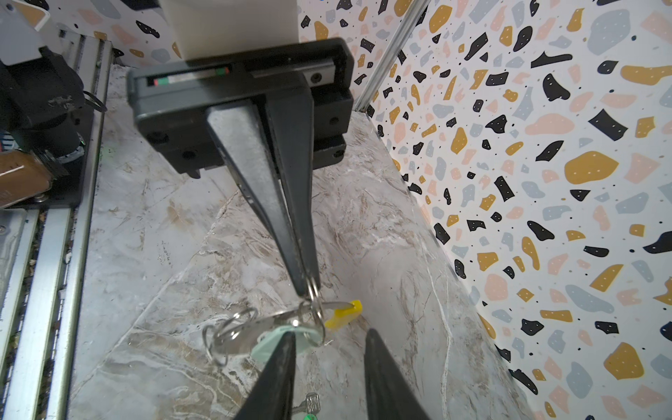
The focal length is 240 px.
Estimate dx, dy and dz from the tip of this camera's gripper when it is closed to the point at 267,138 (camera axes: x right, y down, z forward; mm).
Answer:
(-26, -78, 6)

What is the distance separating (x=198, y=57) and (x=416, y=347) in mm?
526

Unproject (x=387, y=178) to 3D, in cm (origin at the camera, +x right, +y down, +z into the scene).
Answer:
(17.6, -8.4, 72.4)

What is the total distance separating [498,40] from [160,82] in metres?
0.712

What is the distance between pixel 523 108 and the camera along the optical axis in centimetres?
51.1

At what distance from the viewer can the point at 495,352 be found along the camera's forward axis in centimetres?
54.5

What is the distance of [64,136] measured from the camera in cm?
33.7

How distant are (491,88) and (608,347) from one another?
53.4 centimetres

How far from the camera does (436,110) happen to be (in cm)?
68.0

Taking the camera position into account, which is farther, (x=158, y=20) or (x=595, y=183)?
(x=158, y=20)

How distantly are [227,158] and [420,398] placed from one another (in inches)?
19.61

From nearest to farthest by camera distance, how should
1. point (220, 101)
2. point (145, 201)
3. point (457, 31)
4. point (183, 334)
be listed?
point (220, 101)
point (183, 334)
point (145, 201)
point (457, 31)

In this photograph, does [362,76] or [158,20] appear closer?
[158,20]

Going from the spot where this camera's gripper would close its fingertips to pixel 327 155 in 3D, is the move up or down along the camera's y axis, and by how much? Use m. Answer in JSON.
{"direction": "up", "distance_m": 0.082}

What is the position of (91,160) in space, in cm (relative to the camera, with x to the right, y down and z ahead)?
(-38.8, -7.2, 38.2)

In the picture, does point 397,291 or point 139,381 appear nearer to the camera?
point 139,381

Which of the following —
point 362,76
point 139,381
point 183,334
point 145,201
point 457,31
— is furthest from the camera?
point 362,76

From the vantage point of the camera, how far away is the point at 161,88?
0.303 feet

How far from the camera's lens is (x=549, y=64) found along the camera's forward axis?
1.550 ft

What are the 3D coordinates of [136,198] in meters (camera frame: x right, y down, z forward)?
(-0.315, -0.013, 0.383)

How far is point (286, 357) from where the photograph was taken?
77 millimetres

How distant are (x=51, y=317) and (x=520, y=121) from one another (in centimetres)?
84.0

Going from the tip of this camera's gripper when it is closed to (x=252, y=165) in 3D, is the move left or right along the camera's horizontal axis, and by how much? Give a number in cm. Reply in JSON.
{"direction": "left", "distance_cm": 3.0}

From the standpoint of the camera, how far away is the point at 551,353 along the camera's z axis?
0.491 meters

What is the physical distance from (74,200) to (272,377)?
44.5cm

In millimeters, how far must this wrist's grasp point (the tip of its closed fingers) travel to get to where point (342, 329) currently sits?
354

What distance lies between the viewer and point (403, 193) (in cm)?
72.0
